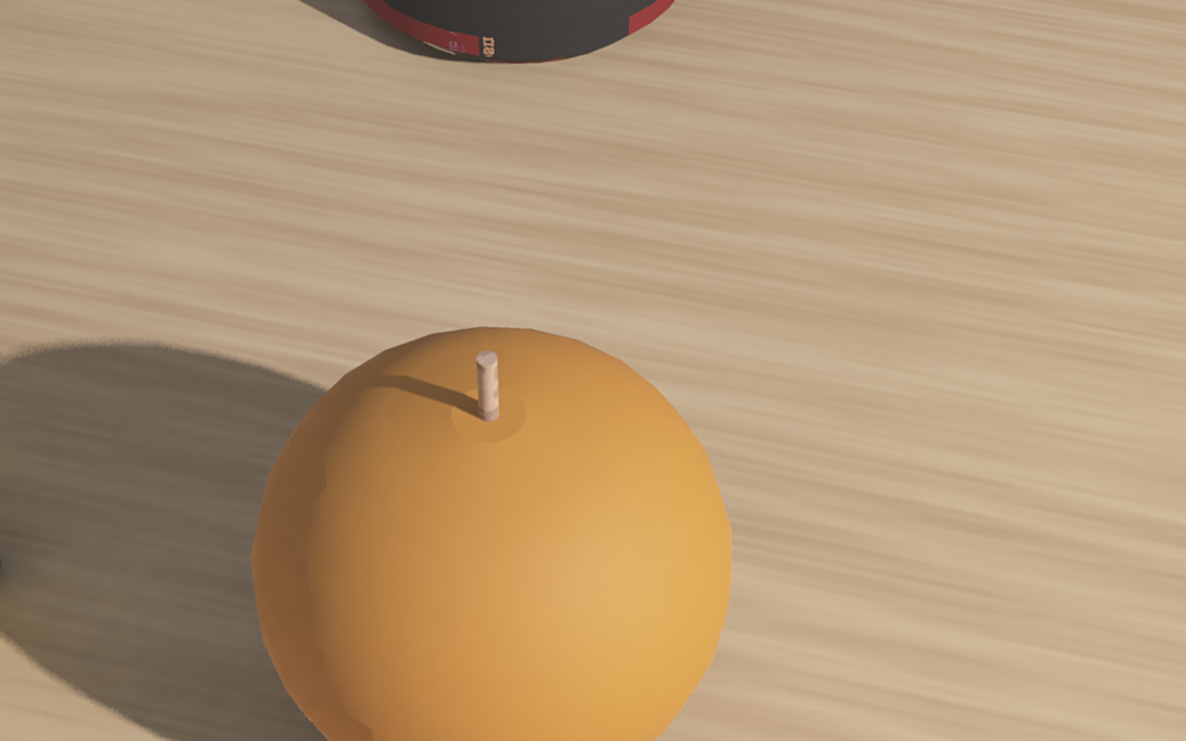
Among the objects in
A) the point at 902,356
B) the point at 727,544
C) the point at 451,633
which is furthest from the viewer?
the point at 902,356

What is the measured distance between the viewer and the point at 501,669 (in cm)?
22.0

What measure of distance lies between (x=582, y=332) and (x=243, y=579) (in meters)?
0.076

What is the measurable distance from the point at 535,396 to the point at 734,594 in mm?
68

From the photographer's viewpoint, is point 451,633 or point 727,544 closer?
point 451,633

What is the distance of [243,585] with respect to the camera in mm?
283

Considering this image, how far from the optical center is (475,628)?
0.219 meters

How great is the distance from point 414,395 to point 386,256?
0.107m

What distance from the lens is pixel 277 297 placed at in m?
0.327

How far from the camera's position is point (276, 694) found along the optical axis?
0.886 feet

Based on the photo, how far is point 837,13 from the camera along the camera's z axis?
389 millimetres

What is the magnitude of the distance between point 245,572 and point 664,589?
0.281 feet

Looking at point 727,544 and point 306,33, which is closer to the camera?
point 727,544

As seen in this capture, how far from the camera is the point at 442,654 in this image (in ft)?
0.719

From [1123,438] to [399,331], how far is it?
4.93 inches

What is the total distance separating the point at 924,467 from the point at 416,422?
10.7cm

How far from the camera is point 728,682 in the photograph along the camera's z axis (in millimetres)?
273

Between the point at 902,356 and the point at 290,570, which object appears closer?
the point at 290,570

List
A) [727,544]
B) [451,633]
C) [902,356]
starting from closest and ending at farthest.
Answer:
[451,633]
[727,544]
[902,356]

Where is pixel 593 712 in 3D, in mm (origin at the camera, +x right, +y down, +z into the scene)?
(0, 42, 226)

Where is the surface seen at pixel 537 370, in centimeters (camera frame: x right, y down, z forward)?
(-0.7, 0.0, 23.6)

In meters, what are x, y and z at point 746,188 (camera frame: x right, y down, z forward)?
(0.029, -0.035, 0.350)

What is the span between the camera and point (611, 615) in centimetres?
22.2
